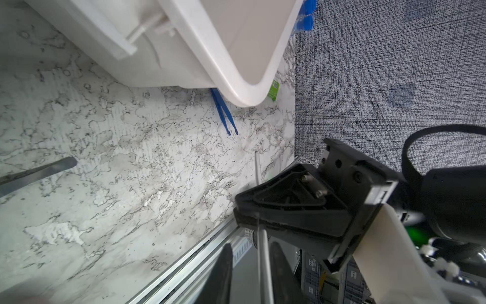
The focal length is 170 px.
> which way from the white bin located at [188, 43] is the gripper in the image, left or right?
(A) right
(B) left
A
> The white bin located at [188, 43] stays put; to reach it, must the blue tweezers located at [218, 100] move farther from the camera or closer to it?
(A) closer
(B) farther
A
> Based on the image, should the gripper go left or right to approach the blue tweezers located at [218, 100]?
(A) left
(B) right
A
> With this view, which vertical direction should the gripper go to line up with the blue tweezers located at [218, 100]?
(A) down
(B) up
B
